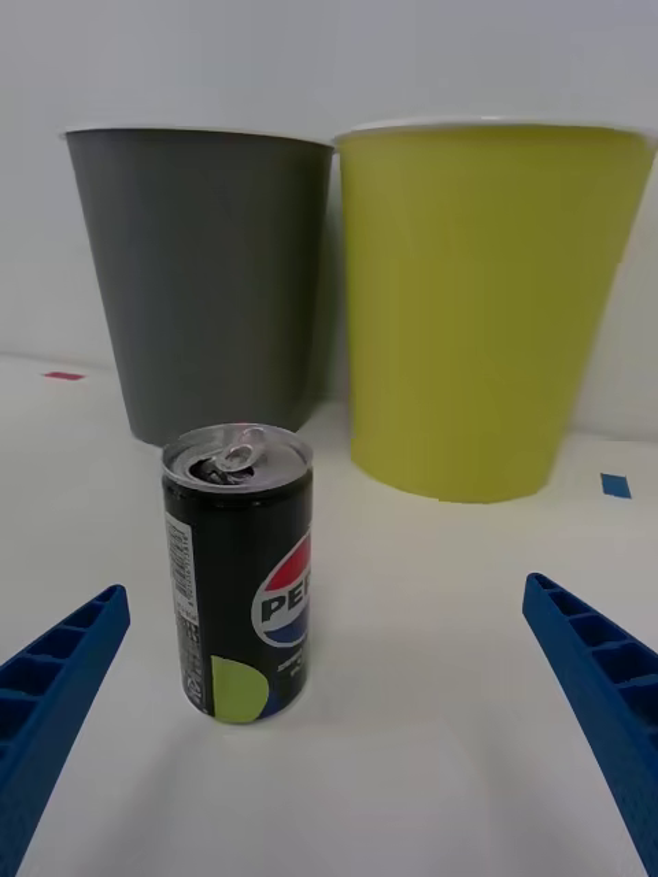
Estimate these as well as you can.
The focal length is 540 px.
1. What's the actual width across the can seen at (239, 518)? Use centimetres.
approximately 4.8 cm
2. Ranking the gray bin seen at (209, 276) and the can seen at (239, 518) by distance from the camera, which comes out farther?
the gray bin
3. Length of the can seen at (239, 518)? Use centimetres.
approximately 11.3 cm
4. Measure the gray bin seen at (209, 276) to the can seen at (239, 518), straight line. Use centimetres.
approximately 25.0 cm
